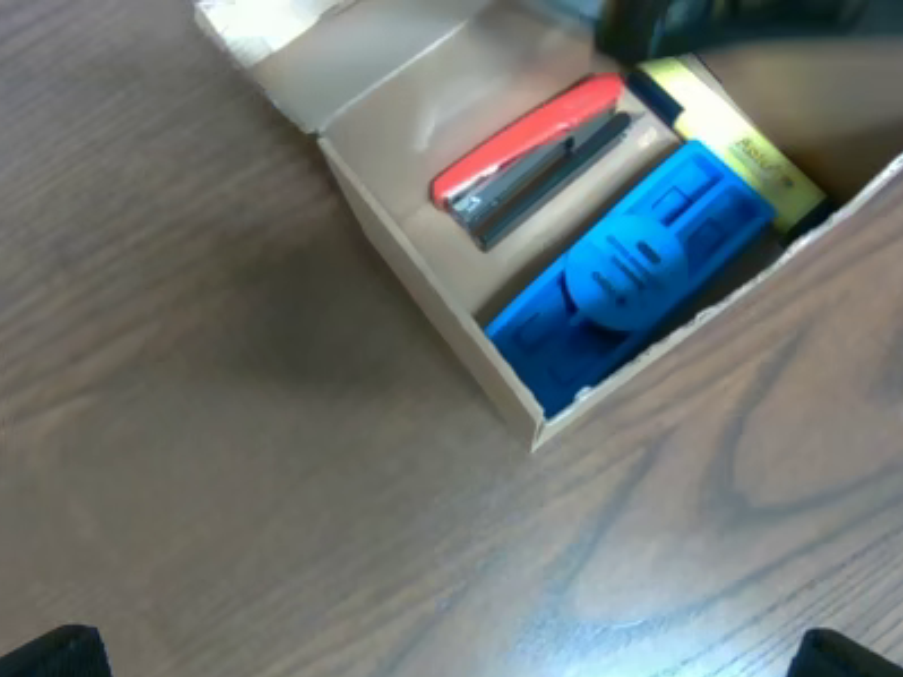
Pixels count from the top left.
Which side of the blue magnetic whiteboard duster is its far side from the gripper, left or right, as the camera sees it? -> right
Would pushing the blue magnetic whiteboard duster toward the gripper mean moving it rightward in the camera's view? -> no
